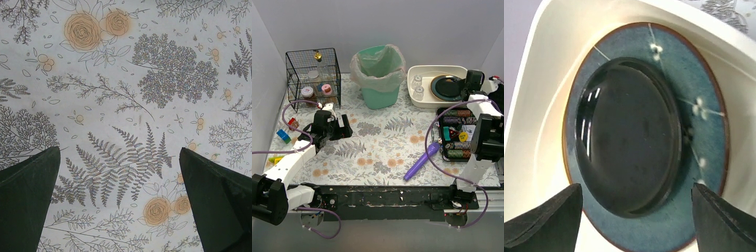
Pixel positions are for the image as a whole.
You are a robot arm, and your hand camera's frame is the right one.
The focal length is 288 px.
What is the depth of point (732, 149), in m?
0.243
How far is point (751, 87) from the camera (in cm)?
22.4
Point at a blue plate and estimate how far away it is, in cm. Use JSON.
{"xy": [705, 144], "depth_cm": 21.9}
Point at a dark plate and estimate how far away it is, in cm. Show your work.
Pixel: (628, 132)
Edge pixels: (628, 57), (628, 217)
Apparent size = 217 − 57 = 160 px
Actual size ≈ 15.0 cm
Depth = focal length × actual size ÷ apparent size = 288 × 15.0 ÷ 160 = 27.0 cm
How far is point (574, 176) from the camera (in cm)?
33.3
